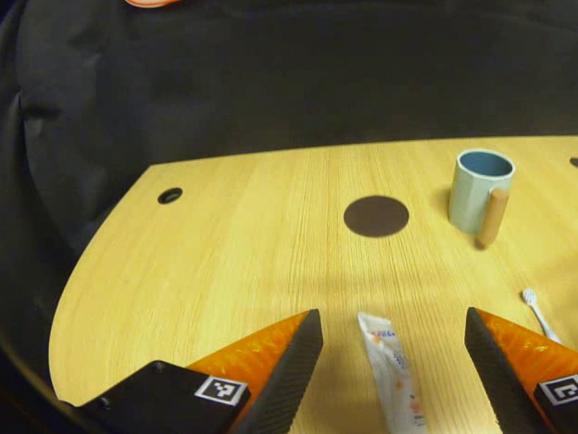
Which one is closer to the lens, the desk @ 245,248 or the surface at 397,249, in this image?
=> surface at 397,249
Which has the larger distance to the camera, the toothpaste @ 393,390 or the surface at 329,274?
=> surface at 329,274
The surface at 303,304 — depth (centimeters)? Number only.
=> 25.4
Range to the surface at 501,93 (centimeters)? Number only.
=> 35.6
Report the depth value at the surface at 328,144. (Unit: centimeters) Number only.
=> 49.1
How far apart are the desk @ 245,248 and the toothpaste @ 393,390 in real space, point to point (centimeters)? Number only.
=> 21.5
